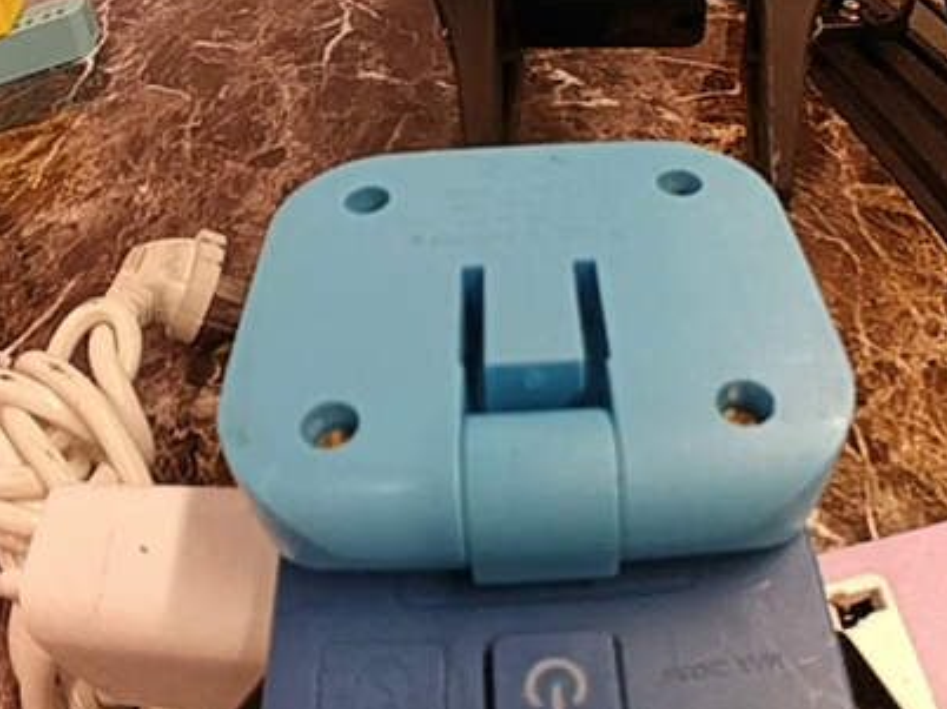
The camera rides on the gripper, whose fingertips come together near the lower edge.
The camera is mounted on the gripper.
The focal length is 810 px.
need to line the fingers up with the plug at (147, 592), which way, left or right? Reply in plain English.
To center on the plug at (147, 592), the arm must translate left.
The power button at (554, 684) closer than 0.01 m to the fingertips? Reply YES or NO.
NO.
